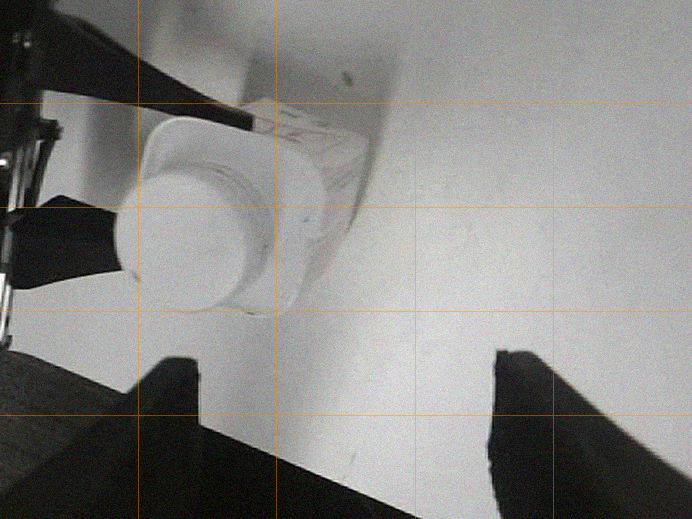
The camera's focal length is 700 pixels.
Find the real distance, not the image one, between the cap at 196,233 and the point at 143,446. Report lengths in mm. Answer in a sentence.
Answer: The distance separating the cap at 196,233 and the point at 143,446 is roughly 101 millimeters.
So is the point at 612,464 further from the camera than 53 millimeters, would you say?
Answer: Yes
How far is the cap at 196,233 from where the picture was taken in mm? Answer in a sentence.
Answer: In camera coordinates, the cap at 196,233 has a depth of 187 millimeters.
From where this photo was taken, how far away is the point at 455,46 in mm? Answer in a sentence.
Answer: Relative to the camera, the point at 455,46 sits at a depth of 279 millimeters.
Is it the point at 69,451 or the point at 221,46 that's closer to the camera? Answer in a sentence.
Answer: Comparing how far the point at 69,451 and the point at 221,46 are from the camera, the nearer is the point at 69,451.
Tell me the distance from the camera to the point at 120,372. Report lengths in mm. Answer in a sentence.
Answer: Seen from the camera, the point at 120,372 lies at a depth of 360 millimeters.
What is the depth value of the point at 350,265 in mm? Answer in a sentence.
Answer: The camera sees the point at 350,265 at a depth of 315 millimeters.
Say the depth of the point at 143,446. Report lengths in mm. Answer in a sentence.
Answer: The point at 143,446 lies at roughly 91 millimeters from the camera.
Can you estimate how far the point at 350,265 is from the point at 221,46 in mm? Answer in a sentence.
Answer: The direct distance between the point at 221,46 and the point at 350,265 works out to 111 millimeters.
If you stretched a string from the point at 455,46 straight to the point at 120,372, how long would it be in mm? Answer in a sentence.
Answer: A straight line from the point at 455,46 to the point at 120,372 would be 228 millimeters long.
